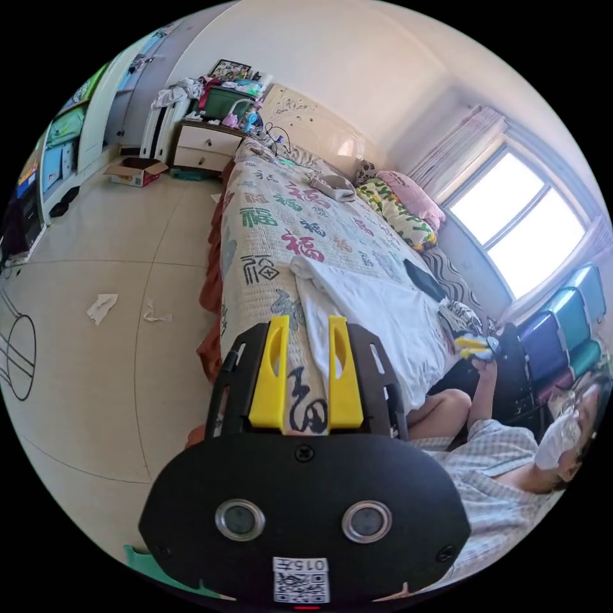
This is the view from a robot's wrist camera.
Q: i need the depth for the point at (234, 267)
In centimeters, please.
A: Around 32.8 cm.
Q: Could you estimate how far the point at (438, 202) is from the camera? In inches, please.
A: About 65.5 in from the camera.
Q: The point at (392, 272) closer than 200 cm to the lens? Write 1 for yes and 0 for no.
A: 1
